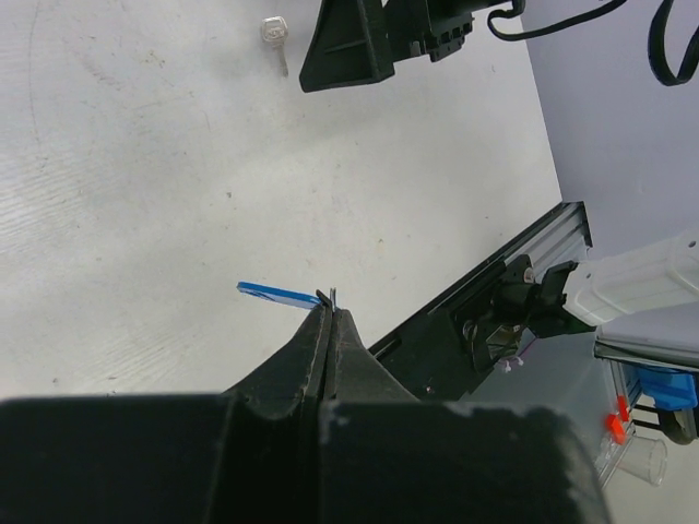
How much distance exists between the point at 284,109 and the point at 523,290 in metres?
0.397

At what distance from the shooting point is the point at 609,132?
2.301 feet

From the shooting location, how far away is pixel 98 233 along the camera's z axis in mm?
339

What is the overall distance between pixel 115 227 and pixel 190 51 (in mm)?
170

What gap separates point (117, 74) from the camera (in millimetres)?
344

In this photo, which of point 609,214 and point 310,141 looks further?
point 609,214

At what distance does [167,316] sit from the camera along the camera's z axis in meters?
0.372

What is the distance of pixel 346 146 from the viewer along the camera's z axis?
18.93 inches

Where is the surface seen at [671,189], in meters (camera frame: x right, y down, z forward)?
(0.516, -0.124, 0.675)

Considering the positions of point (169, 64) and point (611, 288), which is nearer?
point (169, 64)

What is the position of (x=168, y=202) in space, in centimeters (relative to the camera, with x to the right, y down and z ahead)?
(-15.4, -5.6, 37.0)

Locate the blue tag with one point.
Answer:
[275, 294]

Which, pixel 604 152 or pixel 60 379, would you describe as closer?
pixel 60 379

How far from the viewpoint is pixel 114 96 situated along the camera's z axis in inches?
13.52

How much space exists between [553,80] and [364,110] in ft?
1.412

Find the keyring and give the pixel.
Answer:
[331, 297]

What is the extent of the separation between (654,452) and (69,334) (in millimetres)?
981

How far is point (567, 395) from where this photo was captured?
0.787m

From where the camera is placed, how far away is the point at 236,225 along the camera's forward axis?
40.7 centimetres
